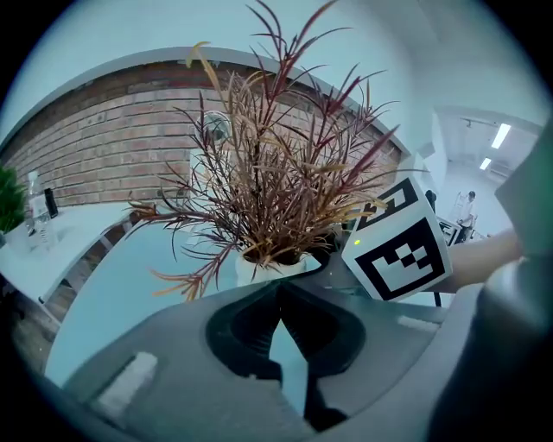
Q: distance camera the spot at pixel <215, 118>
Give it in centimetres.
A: 35.1 cm
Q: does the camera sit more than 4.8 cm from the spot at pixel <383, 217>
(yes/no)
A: yes
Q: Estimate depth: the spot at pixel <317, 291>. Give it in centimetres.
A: 8.0 cm
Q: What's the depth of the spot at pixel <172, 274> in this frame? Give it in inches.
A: 7.0 in
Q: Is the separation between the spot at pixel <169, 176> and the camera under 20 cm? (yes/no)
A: no
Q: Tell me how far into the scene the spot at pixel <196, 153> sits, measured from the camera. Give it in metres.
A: 0.333 m
